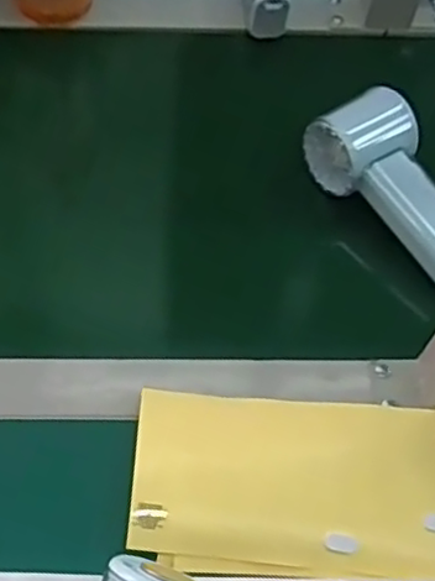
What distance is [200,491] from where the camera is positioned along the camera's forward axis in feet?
1.381

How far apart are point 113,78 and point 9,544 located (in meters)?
0.803

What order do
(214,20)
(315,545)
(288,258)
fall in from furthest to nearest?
1. (288,258)
2. (214,20)
3. (315,545)

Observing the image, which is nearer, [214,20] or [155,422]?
[155,422]

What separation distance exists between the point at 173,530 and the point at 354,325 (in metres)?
0.617

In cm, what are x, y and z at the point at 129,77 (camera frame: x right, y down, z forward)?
(-13.3, -30.5, 116.5)

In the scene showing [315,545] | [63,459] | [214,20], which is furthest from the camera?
[214,20]

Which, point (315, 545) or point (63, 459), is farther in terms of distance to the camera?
point (63, 459)

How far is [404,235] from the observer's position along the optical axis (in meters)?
0.532

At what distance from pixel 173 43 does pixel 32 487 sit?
30.38 inches

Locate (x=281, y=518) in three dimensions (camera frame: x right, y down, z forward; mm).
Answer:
(36, 129, 420)

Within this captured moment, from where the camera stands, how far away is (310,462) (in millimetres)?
441

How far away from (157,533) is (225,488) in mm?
47

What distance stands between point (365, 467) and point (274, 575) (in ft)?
0.272

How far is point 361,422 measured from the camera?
0.458m

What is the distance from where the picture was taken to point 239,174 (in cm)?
108.8

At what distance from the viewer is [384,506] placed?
0.429 metres

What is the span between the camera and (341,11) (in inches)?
26.19

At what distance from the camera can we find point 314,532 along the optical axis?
41.8 centimetres

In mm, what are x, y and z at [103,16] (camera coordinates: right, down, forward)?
(-96, -219, 655)

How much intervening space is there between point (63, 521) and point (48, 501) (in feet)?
0.061

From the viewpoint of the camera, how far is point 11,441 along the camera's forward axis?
1.726 feet
